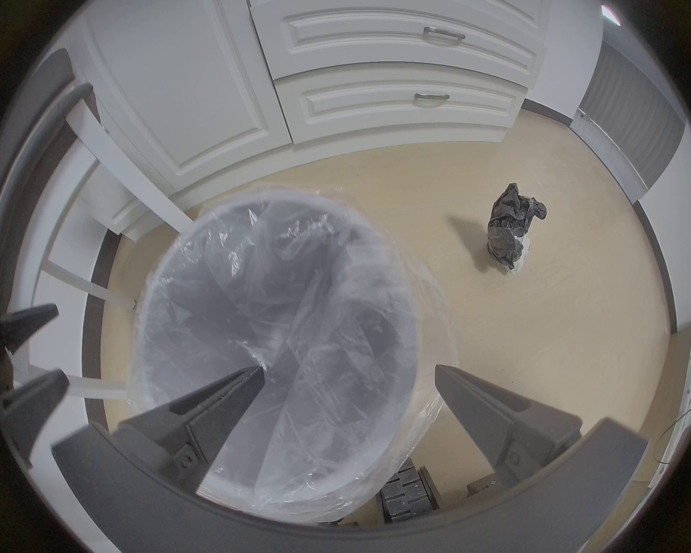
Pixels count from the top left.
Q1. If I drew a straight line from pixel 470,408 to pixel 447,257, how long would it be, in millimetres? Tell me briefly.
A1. That's roughly 361mm.

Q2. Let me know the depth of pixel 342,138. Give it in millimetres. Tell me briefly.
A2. Pixel 342,138 sits about 463mm away.

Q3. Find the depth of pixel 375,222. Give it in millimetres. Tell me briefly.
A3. Roughly 410mm from the viewpoint.

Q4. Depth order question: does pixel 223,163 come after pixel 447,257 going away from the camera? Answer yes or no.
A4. yes

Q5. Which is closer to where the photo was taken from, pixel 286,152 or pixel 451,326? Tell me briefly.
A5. That would be pixel 451,326.

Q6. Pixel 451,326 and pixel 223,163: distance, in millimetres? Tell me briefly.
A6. It's about 686mm.

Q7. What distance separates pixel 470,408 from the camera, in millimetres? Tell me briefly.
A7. 57mm, roughly.

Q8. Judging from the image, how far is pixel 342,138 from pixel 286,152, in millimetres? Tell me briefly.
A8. I'd say 165mm.

